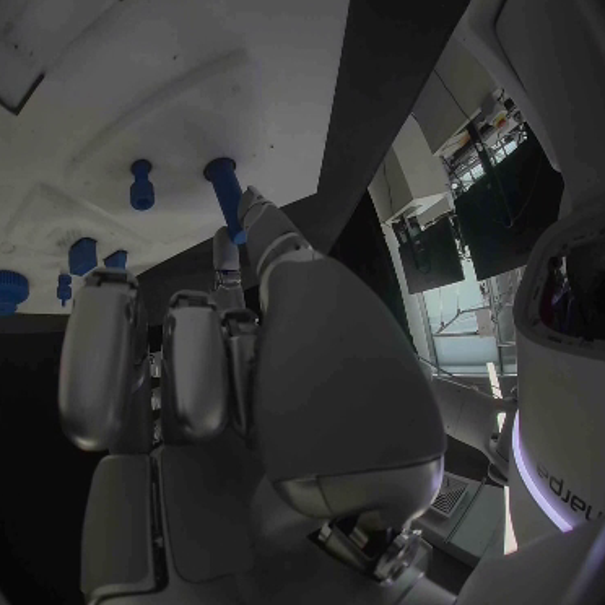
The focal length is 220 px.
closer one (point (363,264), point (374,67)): point (374,67)
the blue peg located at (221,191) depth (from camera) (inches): 4.6
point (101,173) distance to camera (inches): 3.0
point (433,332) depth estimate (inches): 131.0
